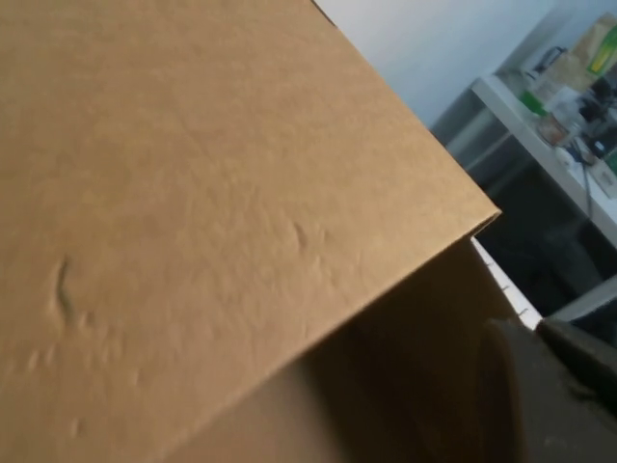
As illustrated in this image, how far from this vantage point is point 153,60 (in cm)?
25.7

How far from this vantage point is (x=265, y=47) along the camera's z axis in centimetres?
30.7

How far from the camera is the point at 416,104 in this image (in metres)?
1.256

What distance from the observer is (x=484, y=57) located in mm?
1334

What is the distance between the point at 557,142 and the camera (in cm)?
137.1

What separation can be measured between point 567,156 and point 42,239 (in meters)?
1.397

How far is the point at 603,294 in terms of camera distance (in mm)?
1319

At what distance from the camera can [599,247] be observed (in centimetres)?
153.4

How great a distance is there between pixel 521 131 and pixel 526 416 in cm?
143.1

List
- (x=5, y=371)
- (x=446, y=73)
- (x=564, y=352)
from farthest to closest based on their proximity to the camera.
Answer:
1. (x=446, y=73)
2. (x=5, y=371)
3. (x=564, y=352)

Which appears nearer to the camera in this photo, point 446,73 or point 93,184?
point 93,184

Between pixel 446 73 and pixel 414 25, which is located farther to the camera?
pixel 446 73

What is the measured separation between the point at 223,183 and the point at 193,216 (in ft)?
0.078

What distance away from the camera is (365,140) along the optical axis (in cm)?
30.1

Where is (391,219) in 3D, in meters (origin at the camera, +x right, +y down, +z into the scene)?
(0.038, -0.008, 0.272)

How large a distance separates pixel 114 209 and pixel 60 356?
0.182 feet

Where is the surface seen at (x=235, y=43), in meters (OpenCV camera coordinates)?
(-0.038, -0.097, 0.296)

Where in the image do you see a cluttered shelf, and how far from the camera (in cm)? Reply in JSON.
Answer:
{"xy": [568, 116], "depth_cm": 143.3}
